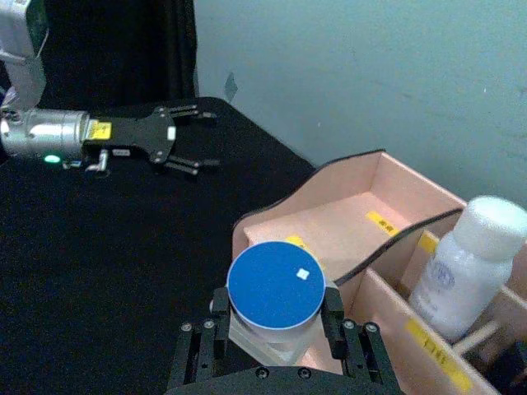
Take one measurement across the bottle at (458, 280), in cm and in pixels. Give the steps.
True span ≈ 10.0 cm
Edges: (427, 322), (515, 205)
Apparent span = √((515 - 427)² + (322 - 205)²) = 146 px
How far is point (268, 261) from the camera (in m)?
0.160
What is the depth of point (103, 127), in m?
0.367
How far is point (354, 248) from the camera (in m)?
0.316
